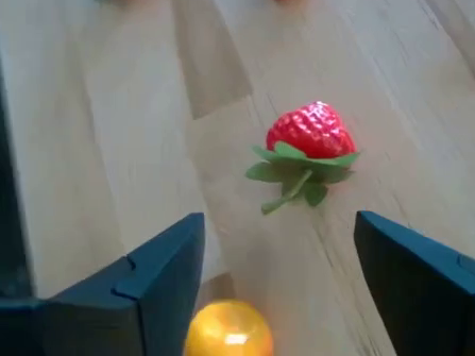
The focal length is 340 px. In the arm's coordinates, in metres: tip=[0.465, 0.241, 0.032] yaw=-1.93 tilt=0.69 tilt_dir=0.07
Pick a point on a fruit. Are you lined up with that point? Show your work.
Fruit: pixel (228, 331)
Going straight down, the gripper lands at: (303, 229)
Gap right in the image ≈ -0.022 m
Gap up in the image ≈ -0.035 m
Image right, in the arm's axes = (cos(yaw), sin(yaw)) = (cos(-1.93), sin(-1.93)) = (-0.352, -0.936)
Image up, in the arm's axes = (-sin(yaw), cos(yaw)) = (0.936, -0.352)
Move = gap right * image right + gap up * image up = -0.022 * (-0.352, -0.936) + (-0.035) * (0.936, -0.352) = (-0.025, 0.033) m
New position = tip + move = (0.465, 0.241) + (-0.025, 0.033) = (0.440, 0.274) m
Distance to move = sqrt((-0.025)^2 + 0.033^2) = 0.041 m
Lined up (within 0.02 m)? 0.041 >= 0.02, so no
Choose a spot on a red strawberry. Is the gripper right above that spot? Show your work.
Red strawberry: pixel (310, 141)
Going straight down, the gripper lands at: (303, 229)
Gap right in the image ≈ 0.008 m
Gap up in the image ≈ 0.028 m
Image right, in the arm's axes = (cos(yaw), sin(yaw)) = (cos(-1.93), sin(-1.93)) = (-0.352, -0.936)
Image up, in the arm's axes = (-sin(yaw), cos(yaw)) = (0.936, -0.352)
Move = gap right * image right + gap up * image up = 0.008 * (-0.352, -0.936) + 0.028 * (0.936, -0.352) = (0.023, -0.017) m
New position = tip + move = (0.465, 0.241) + (0.023, -0.017) = (0.488, 0.224) m
Distance to move = sqrt(0.023^2 + (-0.017)^2) = 0.029 m
Lined up (within 0.02 m)? 0.029 >= 0.02, so no
